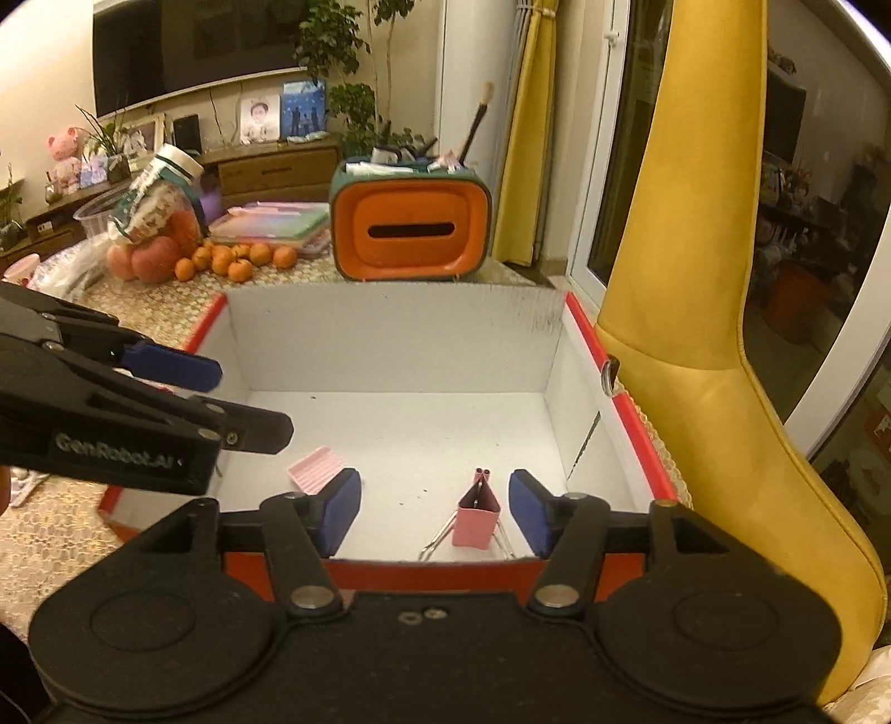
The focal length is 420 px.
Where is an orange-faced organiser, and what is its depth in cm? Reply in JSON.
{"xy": [411, 231], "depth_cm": 46.9}
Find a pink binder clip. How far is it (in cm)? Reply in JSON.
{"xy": [476, 513], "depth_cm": 23.0}
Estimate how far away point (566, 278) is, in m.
1.616
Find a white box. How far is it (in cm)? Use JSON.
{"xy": [389, 323], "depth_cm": 32.5}
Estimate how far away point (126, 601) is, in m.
0.043
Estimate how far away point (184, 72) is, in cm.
124.6
